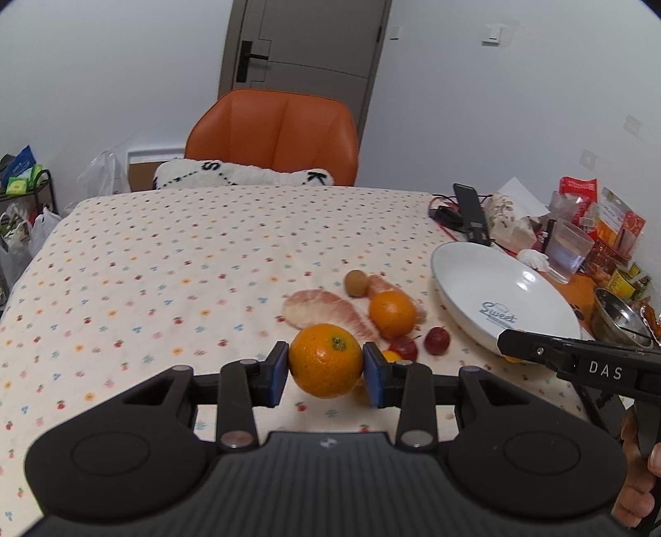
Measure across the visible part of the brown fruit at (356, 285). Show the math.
Physical span ≈ 2.7 cm
Edge pixels: (356, 269), (356, 297)
Span in the image = 297 − 269 = 28 px
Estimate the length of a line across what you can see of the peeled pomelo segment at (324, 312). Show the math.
Physical span ≈ 7.8 cm
Edge pixels: (284, 301), (373, 326)
Span in the image = √((373 − 284)² + (326 − 301)²) = 92 px
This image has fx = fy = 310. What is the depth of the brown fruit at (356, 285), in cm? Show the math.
Depth = focal length × physical span / span in the image = 310 × 2.7 / 28 = 29.9 cm
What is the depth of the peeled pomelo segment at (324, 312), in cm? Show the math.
Depth = focal length × physical span / span in the image = 310 × 7.8 / 92 = 26.3 cm
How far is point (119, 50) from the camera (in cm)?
95.0
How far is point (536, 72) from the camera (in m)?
0.69
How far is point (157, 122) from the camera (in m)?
1.29
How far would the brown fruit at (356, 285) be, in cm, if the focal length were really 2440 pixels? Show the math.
Depth = focal length × physical span / span in the image = 2440 × 2.7 / 28 = 235.3 cm
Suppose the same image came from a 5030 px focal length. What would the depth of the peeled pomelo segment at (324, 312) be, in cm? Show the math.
Depth = focal length × physical span / span in the image = 5030 × 7.8 / 92 = 426.5 cm
